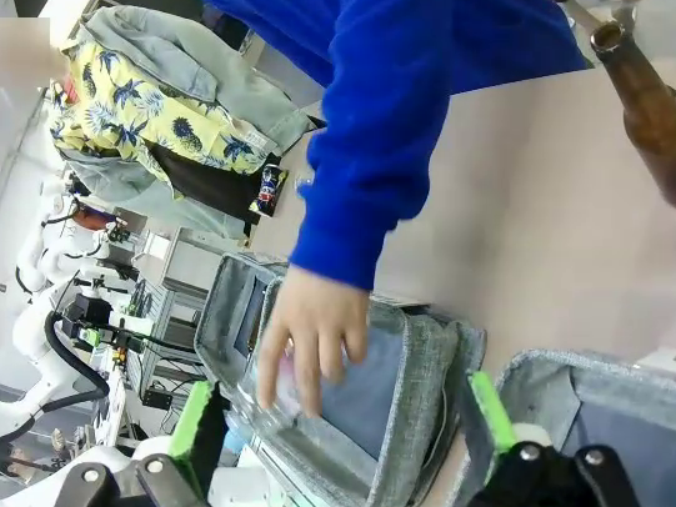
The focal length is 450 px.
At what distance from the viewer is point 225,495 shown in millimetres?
853

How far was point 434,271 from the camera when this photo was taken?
0.54m

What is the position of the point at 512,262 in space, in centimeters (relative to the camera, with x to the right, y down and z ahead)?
(18.2, 1.0, 44.6)

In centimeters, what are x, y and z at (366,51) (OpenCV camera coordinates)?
(2.6, -17.9, 37.2)

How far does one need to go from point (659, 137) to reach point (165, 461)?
321mm

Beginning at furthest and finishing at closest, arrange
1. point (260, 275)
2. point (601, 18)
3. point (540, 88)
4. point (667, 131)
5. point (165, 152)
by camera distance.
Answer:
1. point (601, 18)
2. point (165, 152)
3. point (260, 275)
4. point (540, 88)
5. point (667, 131)

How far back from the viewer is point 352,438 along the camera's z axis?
1.788ft

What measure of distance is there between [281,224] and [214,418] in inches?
32.32

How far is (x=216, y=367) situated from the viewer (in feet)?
2.73

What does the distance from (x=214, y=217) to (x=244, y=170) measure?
19.6 cm

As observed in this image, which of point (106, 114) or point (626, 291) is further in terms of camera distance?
point (106, 114)

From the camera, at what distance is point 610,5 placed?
4.350 ft

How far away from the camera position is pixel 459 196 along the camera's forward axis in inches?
21.31

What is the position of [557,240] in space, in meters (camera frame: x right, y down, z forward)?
(0.216, -0.013, 0.408)

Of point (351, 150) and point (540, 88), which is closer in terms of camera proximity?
point (351, 150)

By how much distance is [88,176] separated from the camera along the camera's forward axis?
3.760ft

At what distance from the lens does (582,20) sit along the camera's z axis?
4.358 feet

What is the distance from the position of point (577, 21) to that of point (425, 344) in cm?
155.9

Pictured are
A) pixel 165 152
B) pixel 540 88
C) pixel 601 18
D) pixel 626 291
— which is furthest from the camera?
pixel 601 18

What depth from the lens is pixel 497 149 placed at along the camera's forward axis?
513 millimetres

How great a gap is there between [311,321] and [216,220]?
0.92m

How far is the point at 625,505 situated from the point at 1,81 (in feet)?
4.49
